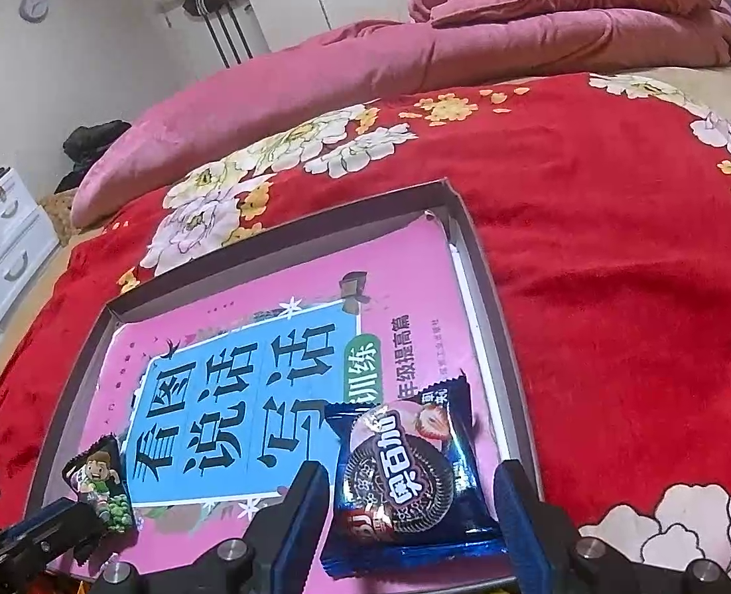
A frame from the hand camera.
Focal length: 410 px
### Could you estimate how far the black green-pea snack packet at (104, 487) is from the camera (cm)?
18.0

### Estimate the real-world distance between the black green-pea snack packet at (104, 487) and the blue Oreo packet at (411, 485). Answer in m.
0.183

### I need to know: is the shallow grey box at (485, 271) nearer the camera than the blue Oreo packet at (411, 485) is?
No

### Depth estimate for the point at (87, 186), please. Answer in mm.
727

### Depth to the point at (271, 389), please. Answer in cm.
20.9

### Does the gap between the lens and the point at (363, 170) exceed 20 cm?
Yes

